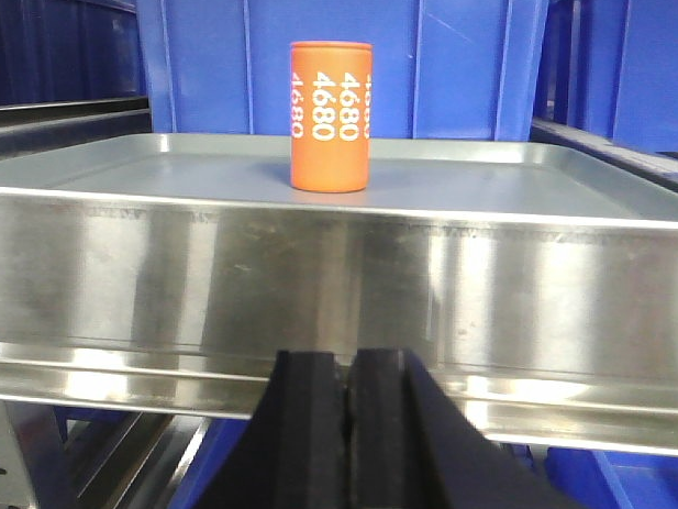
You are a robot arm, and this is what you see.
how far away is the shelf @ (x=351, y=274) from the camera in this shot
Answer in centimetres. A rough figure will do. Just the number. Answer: 22
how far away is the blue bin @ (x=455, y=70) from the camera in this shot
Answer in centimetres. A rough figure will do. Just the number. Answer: 43
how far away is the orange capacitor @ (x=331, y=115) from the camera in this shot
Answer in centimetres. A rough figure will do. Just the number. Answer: 29
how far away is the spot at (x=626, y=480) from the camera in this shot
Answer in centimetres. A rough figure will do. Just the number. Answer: 88
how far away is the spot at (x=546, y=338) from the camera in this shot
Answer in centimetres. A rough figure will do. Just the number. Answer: 22
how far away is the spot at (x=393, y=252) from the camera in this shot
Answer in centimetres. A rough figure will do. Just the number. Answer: 21
